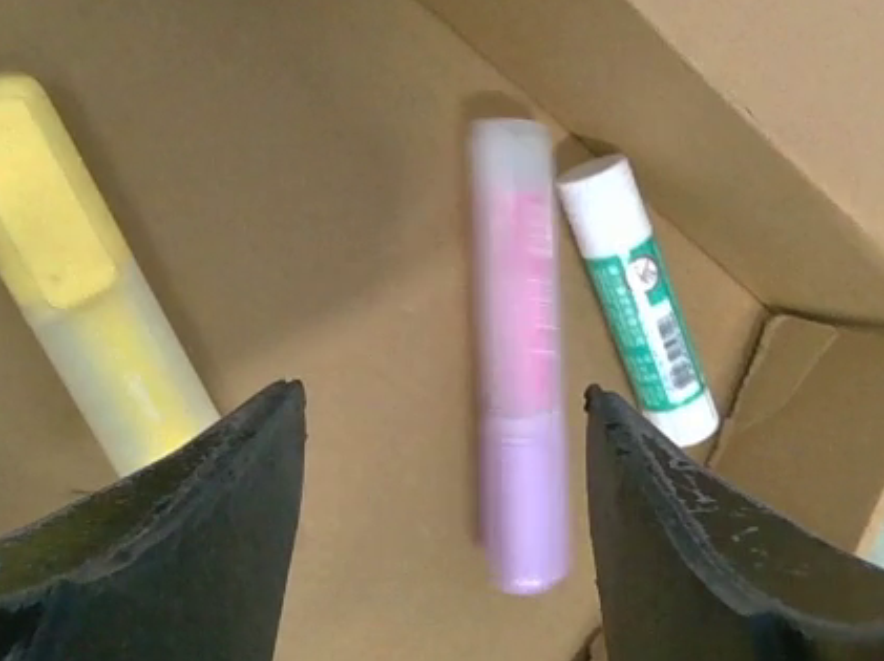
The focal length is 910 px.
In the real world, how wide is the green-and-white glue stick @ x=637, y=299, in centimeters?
1.8 centimeters
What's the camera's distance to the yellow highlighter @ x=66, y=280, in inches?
6.8 inches
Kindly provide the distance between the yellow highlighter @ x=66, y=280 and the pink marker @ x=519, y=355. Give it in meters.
0.103 meters
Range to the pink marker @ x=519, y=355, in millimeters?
222 millimeters
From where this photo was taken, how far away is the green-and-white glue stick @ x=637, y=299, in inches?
9.3 inches
